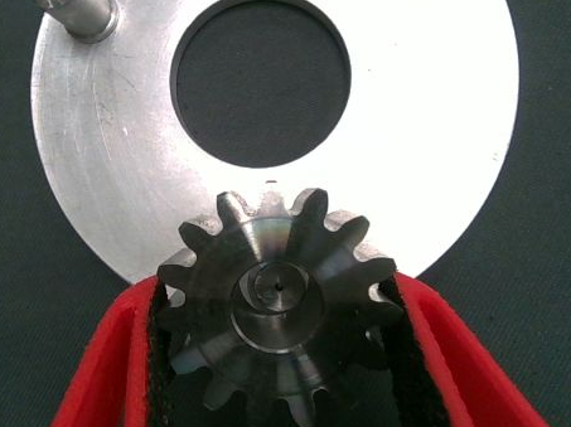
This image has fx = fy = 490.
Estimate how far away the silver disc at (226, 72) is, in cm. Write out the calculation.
Real size ≈ 13.4 cm
Edge pixels: (32, 77), (517, 66)
Size in pixels = √((517 - 32)² + (77 - 66)²) = 485 px
Depth = focal length · real size / size in pixels = 490 · 13.4 / 485 = 13.5 cm
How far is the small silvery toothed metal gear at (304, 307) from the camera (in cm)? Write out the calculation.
Real size ≈ 4.0 cm
Edge pixels: (167, 307), (397, 307)
Size in pixels = 397 - 167 = 230 px
Depth = focal length · real size / size in pixels = 490 · 4.0 / 230 = 8.5 cm
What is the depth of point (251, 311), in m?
0.086
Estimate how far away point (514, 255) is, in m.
0.128
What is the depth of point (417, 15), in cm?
12.9
